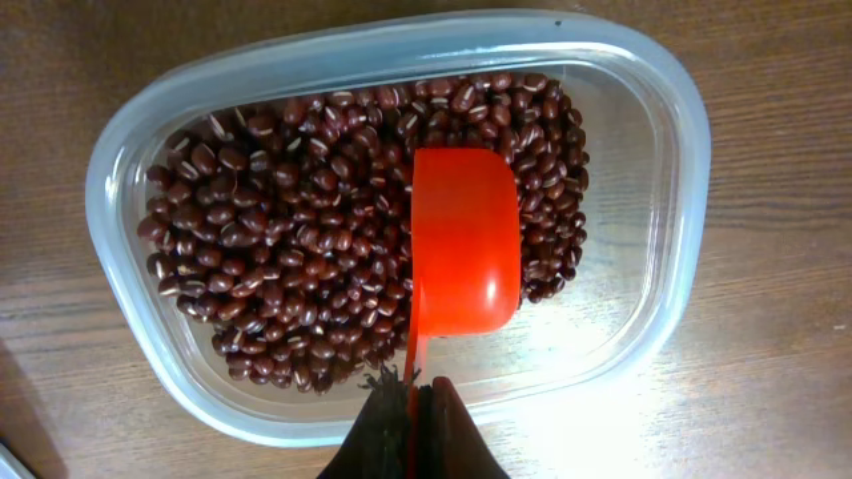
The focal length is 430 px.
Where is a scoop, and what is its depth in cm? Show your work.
Location: (466, 228)
Opposite edges: (414, 263), (519, 267)
Span in pixels = √((519 - 414)² + (267 - 263)²) = 105 px
True span ≈ 2.7 cm
Depth = focal length × true span / span in pixels = 430 × 2.7 / 105 = 11.1 cm
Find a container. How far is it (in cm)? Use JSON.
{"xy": [578, 339], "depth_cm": 22.6}
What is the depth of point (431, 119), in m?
0.13
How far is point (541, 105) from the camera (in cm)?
14.0
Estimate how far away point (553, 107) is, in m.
0.14
